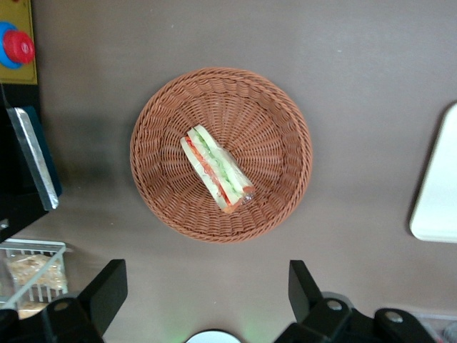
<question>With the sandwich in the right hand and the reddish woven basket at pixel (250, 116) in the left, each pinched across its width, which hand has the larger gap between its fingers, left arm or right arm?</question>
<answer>left arm</answer>
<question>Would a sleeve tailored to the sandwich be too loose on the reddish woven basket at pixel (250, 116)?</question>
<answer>no</answer>
